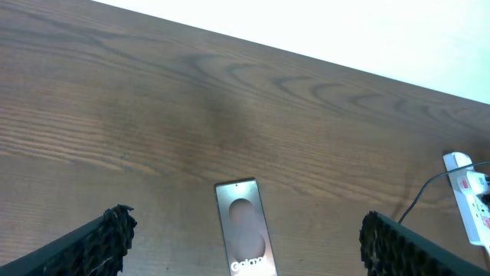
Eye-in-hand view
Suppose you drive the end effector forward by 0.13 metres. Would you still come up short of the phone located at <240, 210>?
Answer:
yes
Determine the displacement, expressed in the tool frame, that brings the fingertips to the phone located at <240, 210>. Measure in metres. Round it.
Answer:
You'd move 0.01 metres to the left, 0.23 metres down and 0.26 metres forward.
